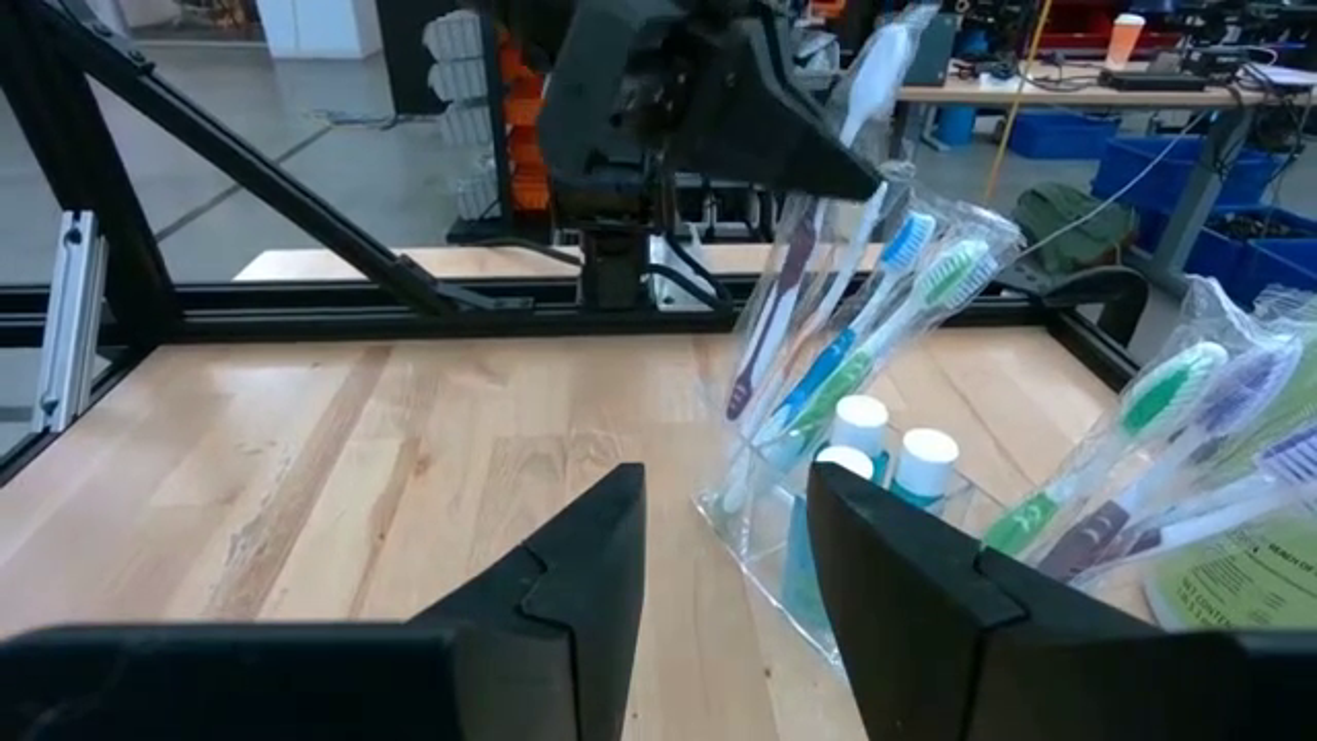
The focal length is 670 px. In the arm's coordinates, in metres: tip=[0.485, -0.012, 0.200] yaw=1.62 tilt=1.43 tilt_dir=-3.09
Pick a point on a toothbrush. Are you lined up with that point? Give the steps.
Toothbrush: at (1163, 394)
Going straight down, the gripper lands: below the image
Gap right in the image ≈ 0.120 m
Gap up in the image ≈ 0.061 m
Image right, in the arm's axes = (cos(yaw), sin(yaw)) = (cos(1.62), sin(1.62)) = (-0.049, 0.999)
Image up, in the arm's axes = (-sin(yaw), cos(yaw)) = (-0.999, -0.049)
Move = gap right × image right + gap up × image up = 0.120 × (-0.049, 0.999) + 0.061 × (-0.999, -0.049) = (-0.067, 0.117) m
Target = tip + move = (0.485, -0.012) + (-0.067, 0.117) = (0.418, 0.105) m
Length of the move = √((-0.067)² + 0.117²) = 0.135 m
Lined up (within 0.02 m)? 0.135 ≥ 0.02, so no
